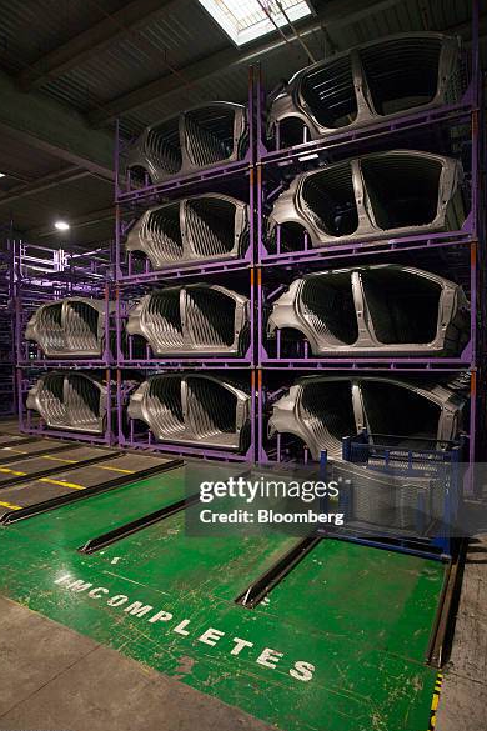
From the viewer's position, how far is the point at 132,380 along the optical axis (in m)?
8.66

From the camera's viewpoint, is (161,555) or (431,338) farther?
(431,338)

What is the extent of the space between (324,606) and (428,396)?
2.90m

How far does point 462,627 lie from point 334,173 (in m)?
5.21

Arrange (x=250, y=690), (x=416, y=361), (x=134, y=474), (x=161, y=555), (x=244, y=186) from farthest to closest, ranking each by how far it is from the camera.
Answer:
(x=244, y=186)
(x=134, y=474)
(x=416, y=361)
(x=161, y=555)
(x=250, y=690)

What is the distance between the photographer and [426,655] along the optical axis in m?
2.33

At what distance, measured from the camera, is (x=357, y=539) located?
3.73m

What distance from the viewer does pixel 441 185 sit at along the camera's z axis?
16.0 ft

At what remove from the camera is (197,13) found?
6.89m

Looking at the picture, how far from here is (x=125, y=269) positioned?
56.1 ft

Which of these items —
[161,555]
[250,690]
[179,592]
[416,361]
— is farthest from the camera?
[416,361]

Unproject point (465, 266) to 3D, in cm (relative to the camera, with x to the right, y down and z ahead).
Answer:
(318, -141, 630)

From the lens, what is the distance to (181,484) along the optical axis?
18.5 ft

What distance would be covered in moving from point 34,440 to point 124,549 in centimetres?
575

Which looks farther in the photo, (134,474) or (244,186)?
(244,186)

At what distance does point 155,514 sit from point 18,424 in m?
8.18

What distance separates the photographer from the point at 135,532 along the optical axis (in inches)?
161

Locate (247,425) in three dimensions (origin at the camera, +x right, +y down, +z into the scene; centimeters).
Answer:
(6, 87, 633)

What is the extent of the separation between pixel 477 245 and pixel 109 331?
5810 millimetres

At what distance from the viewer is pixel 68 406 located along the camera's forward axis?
8.77 metres

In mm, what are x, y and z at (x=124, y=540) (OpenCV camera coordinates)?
(-1075, 1577, 3911)

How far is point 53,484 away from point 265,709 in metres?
4.42

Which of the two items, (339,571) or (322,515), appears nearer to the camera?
(339,571)
